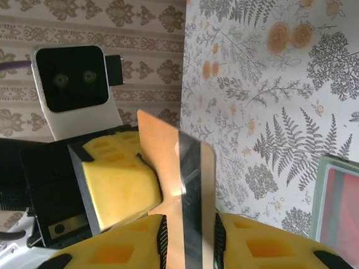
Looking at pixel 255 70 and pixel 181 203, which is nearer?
pixel 181 203

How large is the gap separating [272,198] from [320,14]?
0.237m

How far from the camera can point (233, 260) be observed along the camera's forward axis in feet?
0.204

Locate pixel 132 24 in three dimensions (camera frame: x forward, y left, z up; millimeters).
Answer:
(644, 122, 289)

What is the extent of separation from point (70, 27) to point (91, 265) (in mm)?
659

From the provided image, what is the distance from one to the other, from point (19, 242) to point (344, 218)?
0.355 meters

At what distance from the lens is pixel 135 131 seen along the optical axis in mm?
166

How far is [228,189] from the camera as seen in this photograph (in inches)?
18.00

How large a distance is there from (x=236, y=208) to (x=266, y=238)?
382 millimetres

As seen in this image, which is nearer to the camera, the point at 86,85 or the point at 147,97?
the point at 86,85

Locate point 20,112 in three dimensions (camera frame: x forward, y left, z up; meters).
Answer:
(0.610, 0.389, 0.053)

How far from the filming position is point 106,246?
0.233 ft

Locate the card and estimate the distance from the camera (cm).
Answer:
(168,156), 9.3 cm

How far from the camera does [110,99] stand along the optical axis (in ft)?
0.603

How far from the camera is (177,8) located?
671 mm

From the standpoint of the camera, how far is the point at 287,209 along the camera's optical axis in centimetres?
31.6

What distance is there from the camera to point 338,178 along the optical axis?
23.8cm

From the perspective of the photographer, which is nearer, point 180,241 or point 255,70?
point 180,241
